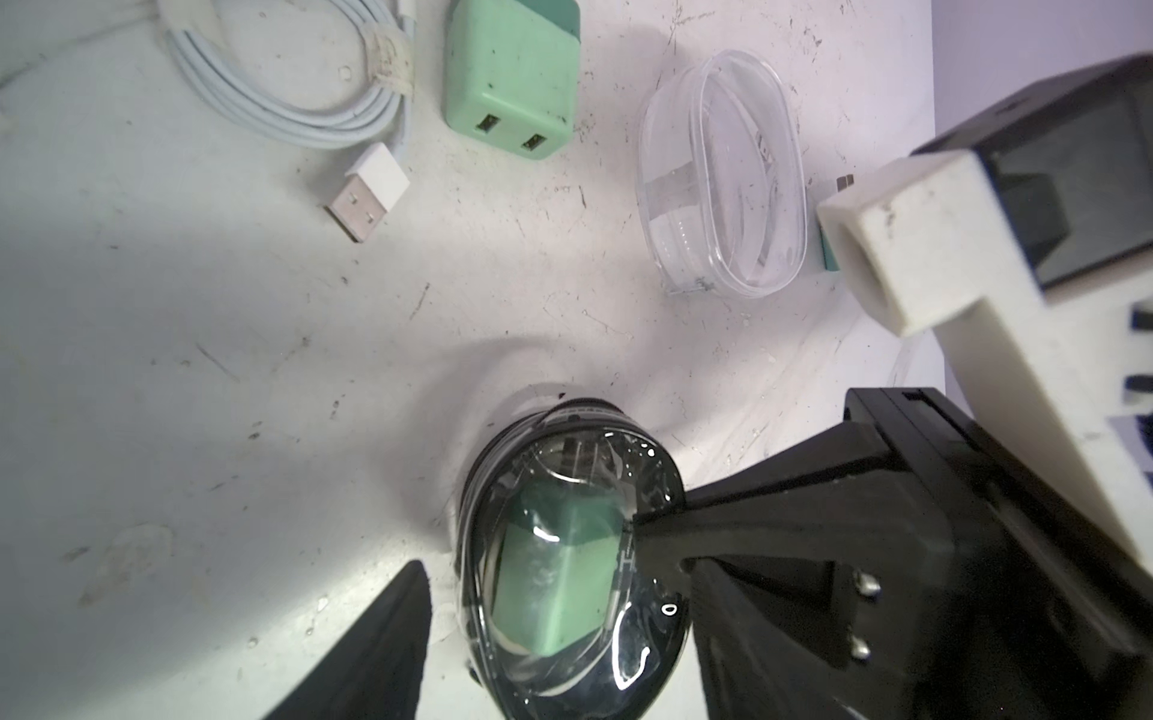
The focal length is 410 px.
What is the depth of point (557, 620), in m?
0.123
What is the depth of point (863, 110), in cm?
35.5
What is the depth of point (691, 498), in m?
0.134
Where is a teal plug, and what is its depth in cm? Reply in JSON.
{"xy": [514, 41], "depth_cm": 12.6}
